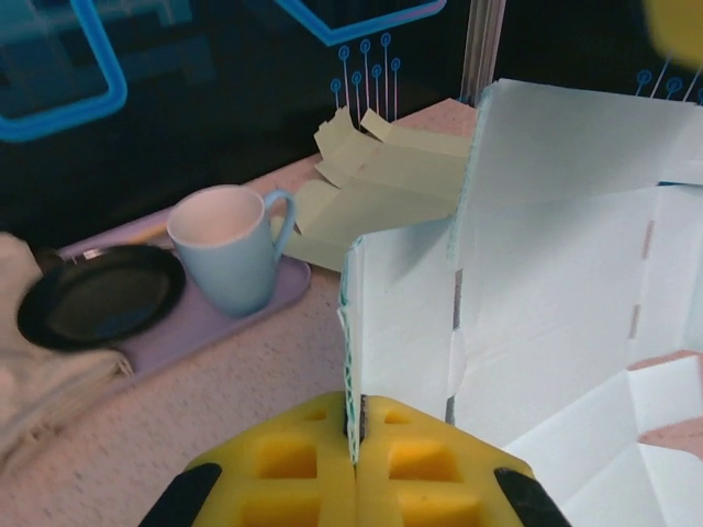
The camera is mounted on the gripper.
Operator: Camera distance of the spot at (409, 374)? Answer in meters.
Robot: 0.120 meters
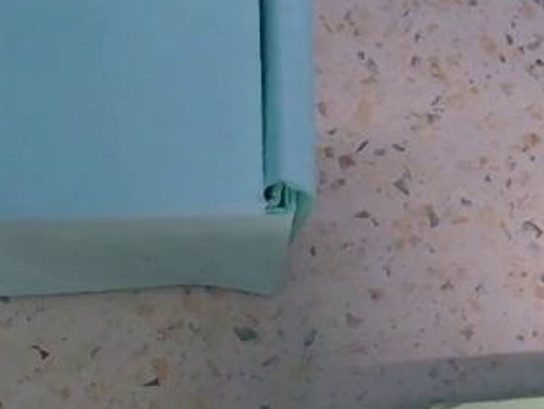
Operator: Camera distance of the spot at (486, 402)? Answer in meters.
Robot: 0.127 meters
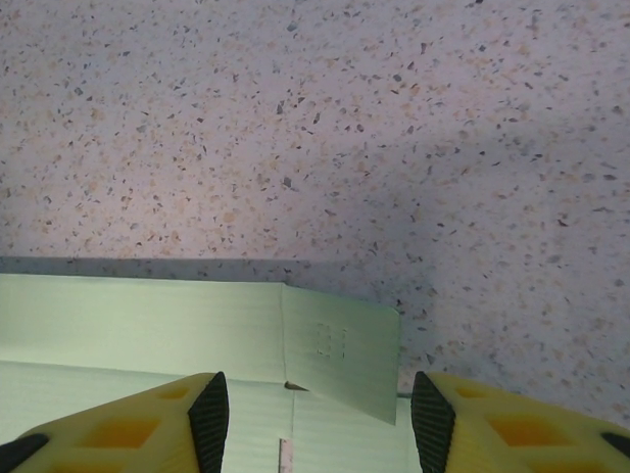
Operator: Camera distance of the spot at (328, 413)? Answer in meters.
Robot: 0.140 meters
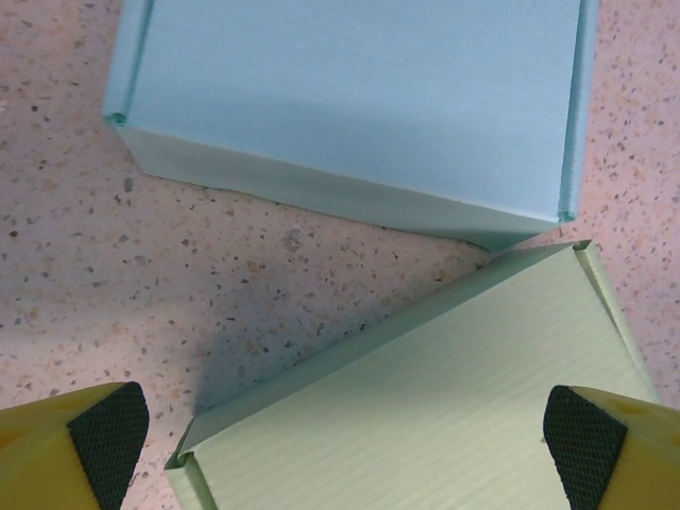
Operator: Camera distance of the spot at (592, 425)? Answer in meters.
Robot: 0.076 meters
